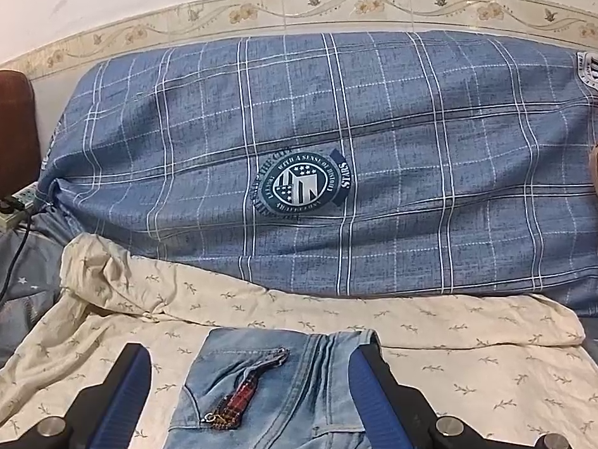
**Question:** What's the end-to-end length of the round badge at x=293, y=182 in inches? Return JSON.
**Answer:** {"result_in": 6.0}

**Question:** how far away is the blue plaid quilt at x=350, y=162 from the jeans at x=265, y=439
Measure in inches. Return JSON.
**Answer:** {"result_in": 17.4}

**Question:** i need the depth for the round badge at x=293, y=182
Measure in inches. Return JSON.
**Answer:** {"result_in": 23.6}

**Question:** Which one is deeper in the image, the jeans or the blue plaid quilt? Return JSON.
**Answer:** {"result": "blue plaid quilt"}

